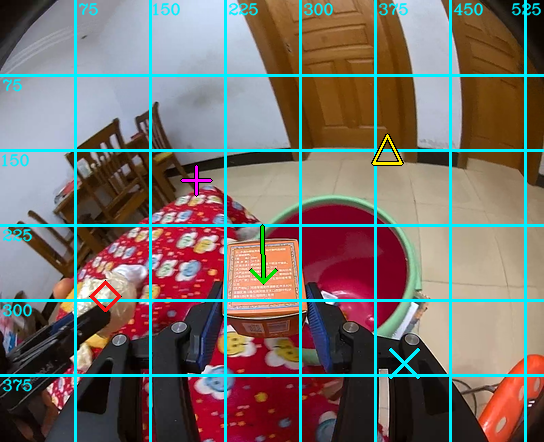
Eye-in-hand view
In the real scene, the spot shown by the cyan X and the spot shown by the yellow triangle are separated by 1794 millimeters, point to point.
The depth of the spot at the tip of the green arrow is 112 millimeters.
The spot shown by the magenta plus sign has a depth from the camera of 2084 millimeters.
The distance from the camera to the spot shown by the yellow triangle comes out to 1410 millimeters.
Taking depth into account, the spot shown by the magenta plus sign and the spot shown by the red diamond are 2132 millimeters apart.
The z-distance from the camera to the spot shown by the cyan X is 52 millimeters.
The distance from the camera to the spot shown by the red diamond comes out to 132 millimeters.
